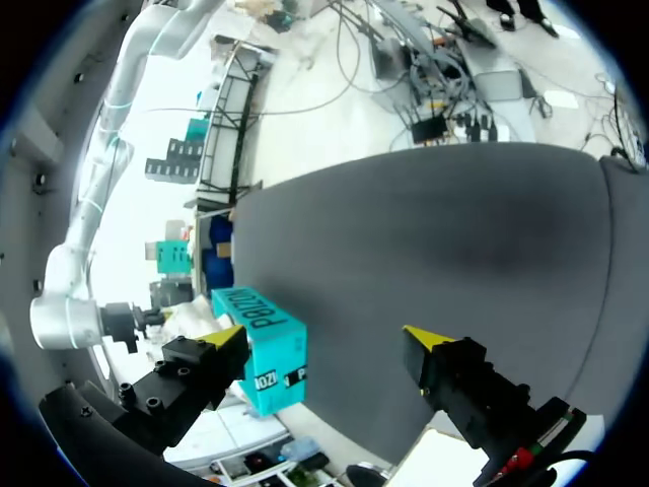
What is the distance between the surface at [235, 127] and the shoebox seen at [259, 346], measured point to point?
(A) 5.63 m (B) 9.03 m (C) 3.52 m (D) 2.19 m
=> C
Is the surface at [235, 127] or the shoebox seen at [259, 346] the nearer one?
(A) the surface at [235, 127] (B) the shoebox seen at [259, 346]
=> B
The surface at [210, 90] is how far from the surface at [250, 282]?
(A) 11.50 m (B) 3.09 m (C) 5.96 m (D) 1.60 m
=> B
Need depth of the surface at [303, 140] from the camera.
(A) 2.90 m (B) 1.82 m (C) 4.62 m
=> B
